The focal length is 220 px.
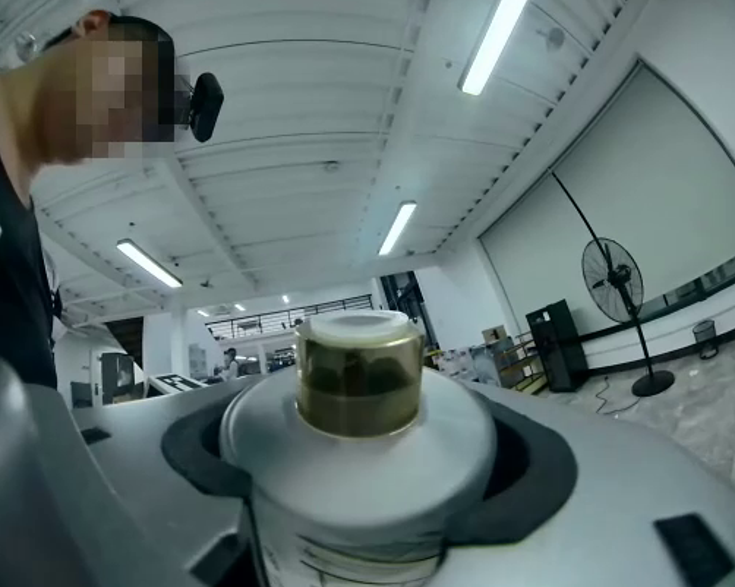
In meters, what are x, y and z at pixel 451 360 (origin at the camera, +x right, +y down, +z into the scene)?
(1.578, 1.279, 3.982)

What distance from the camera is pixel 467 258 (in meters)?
3.91

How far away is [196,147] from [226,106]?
0.44 meters

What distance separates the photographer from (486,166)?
239.8 cm

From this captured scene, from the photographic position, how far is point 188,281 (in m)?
3.11

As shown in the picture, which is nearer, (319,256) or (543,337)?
(543,337)

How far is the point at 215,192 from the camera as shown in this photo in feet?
5.74

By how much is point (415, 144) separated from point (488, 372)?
331.8 centimetres

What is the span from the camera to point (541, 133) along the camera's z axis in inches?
74.02

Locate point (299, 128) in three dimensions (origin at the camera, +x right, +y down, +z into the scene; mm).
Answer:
(-537, -1302, 1432)

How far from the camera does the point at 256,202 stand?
208.1 centimetres

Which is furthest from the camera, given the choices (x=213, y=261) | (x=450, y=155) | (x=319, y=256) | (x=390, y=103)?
(x=319, y=256)

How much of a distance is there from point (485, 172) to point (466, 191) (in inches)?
15.77

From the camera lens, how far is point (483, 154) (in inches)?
86.07

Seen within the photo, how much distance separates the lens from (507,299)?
3432mm

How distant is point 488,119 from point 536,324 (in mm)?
2376

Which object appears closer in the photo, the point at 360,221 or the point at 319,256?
the point at 360,221
